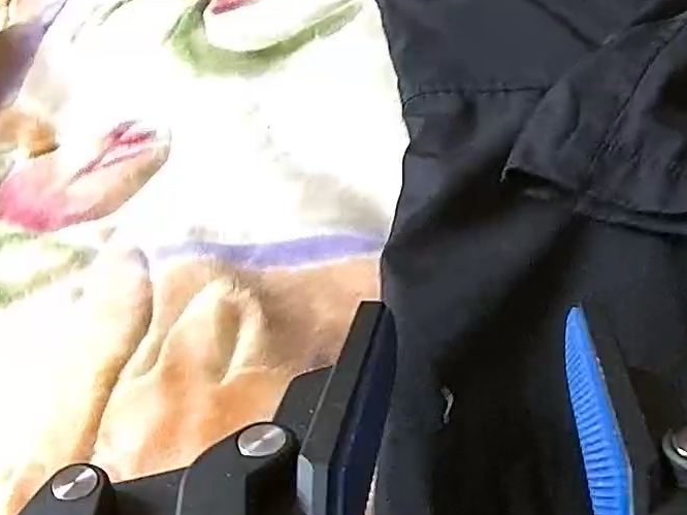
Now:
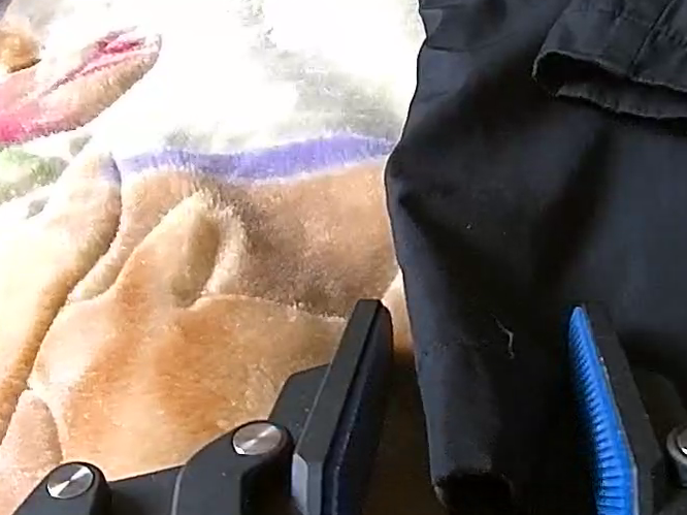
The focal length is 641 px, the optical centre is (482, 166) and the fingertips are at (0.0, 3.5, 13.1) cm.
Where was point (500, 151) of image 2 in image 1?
[475, 242]
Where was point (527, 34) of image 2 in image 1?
[496, 140]
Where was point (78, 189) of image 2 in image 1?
[113, 276]
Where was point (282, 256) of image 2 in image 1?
[293, 333]
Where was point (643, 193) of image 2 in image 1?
[596, 278]
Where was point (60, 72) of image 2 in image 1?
[81, 162]
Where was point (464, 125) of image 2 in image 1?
[443, 223]
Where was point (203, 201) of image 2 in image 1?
[224, 286]
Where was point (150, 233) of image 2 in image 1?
[180, 316]
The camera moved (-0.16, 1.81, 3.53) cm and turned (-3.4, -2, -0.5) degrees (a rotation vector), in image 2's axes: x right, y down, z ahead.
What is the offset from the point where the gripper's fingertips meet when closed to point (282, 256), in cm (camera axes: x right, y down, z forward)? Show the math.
Same point in image 1: (293, 333)
Lens distortion: too large to triangulate
Depth by eye ≈ 13.8 cm
Right of the camera ≈ -4.5 cm
Down from the camera ≈ 2.0 cm
Offset = (right, down, depth) − fingertips = (-4.5, 2.0, 13.8) − (0.0, 3.5, 13.1) = (-4.5, -1.5, 0.7) cm
Between the fingers? maybe
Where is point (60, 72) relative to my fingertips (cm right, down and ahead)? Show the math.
Same point in image 1: (81, 162)
Lens distortion: too large to triangulate
Depth by eye ≈ 20.6 cm
Right of the camera ≈ -16.3 cm
Down from the camera ≈ -3.6 cm
Offset = (right, down, depth) − fingertips = (-16.3, -3.6, 20.6) − (0.0, 3.5, 13.1) = (-16.3, -7.1, 7.5) cm
Between the fingers? no
